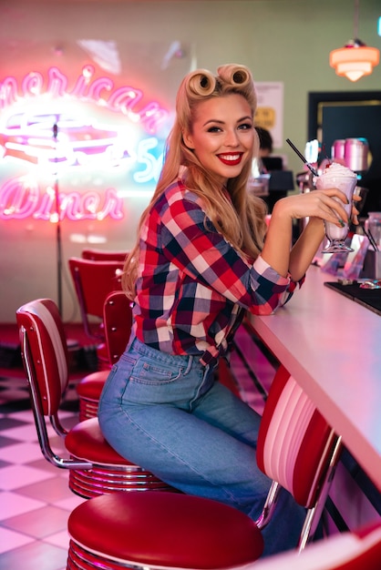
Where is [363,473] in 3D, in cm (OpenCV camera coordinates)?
(37, 41, 164)

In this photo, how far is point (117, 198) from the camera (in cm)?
724

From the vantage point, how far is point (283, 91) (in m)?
7.26

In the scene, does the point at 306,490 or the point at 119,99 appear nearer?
the point at 306,490

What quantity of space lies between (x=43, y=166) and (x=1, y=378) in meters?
2.28

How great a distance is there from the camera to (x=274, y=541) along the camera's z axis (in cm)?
165

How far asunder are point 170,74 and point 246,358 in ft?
13.7

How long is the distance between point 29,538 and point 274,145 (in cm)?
519

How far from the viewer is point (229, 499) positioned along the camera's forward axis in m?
1.59

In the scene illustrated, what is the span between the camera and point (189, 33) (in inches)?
283

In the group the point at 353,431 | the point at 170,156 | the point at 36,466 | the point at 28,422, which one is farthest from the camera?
the point at 28,422

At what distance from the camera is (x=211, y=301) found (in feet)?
5.83

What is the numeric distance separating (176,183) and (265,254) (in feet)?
0.97

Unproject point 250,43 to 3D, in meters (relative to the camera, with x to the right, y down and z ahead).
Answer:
(0.57, -2.31, 7.20)

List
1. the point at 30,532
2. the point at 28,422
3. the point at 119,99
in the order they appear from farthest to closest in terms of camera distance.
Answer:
the point at 119,99, the point at 28,422, the point at 30,532

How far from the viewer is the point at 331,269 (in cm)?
287

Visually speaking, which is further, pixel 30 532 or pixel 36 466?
pixel 36 466

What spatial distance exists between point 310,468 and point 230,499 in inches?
14.3

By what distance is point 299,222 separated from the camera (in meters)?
3.57

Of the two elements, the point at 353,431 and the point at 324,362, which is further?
the point at 324,362

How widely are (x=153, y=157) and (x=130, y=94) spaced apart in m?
0.62

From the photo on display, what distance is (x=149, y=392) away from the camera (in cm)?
170

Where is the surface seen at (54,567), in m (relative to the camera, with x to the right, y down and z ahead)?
(-0.48, 0.99, 2.65)
